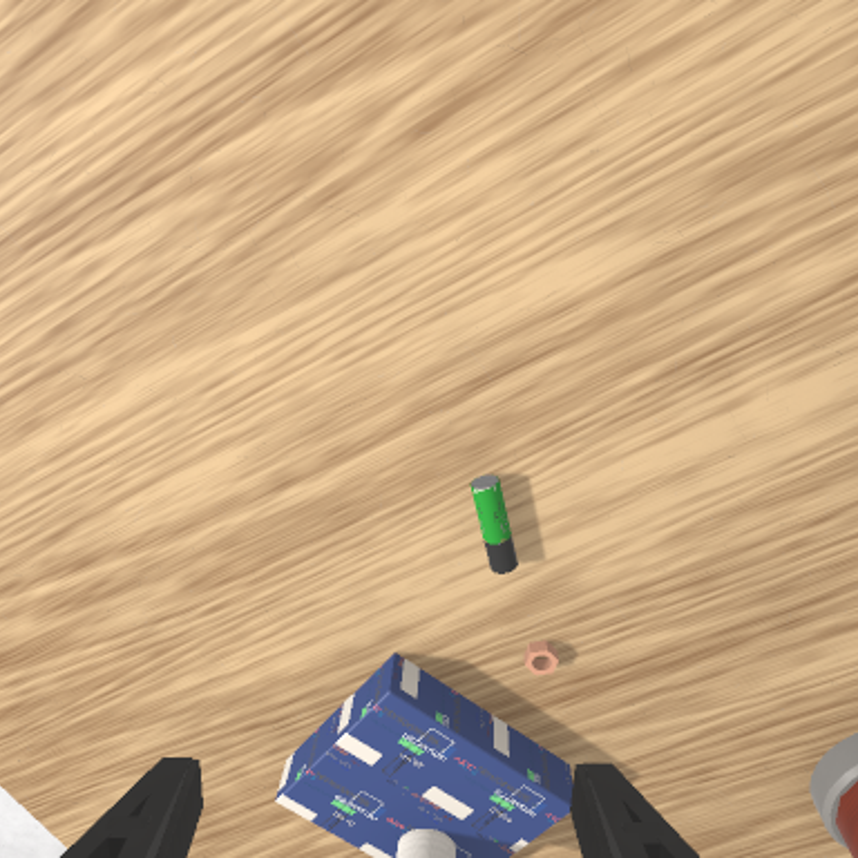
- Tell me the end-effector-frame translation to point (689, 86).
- right by 11.4 cm, up by 12.6 cm, forward by 21.7 cm
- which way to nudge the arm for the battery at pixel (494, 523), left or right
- right
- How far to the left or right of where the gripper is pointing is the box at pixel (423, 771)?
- right by 1.3 cm
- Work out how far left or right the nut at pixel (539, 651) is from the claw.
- right by 7.5 cm
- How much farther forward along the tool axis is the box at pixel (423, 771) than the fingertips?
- approximately 23.4 cm
